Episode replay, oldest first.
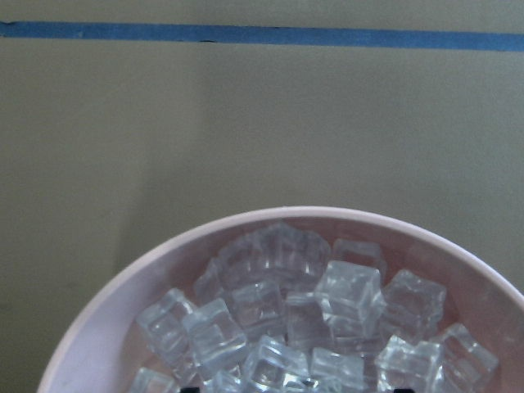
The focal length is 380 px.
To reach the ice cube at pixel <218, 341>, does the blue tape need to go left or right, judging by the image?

right

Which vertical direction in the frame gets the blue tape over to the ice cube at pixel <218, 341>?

down

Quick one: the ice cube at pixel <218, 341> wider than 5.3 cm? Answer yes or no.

no

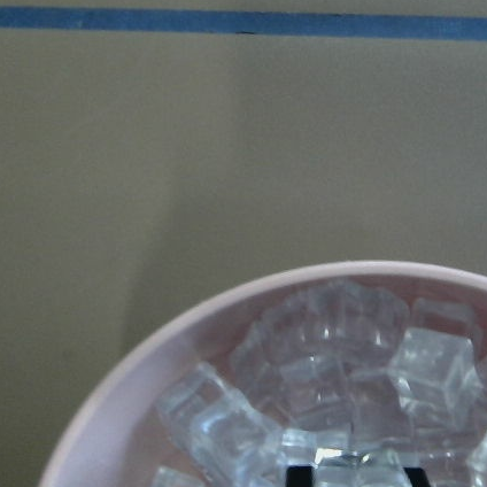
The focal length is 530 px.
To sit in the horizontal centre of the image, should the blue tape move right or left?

left

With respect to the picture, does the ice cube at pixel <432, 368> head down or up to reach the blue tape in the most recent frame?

up

